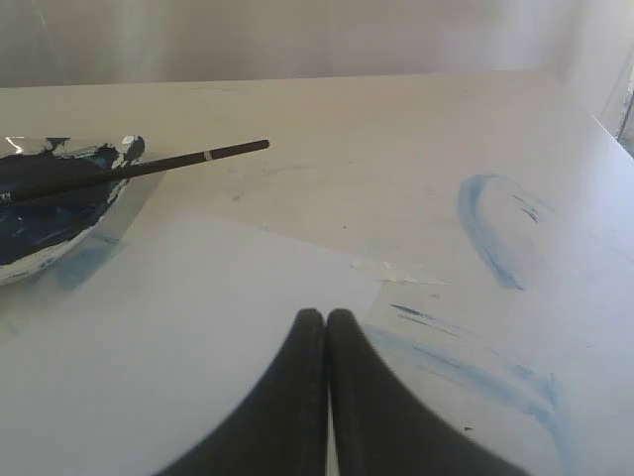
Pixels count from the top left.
**Question:** Could you estimate how far the paint plate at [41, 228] is from the camera, in millimetres? A rough figure will do. Format: JSON
**Answer:** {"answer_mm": 431}

**Question:** In this image, how far are the gripper's fingertips from the paper at [149, 356], in millimetres? A rough figure will do. Format: JSON
**Answer:** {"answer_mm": 227}

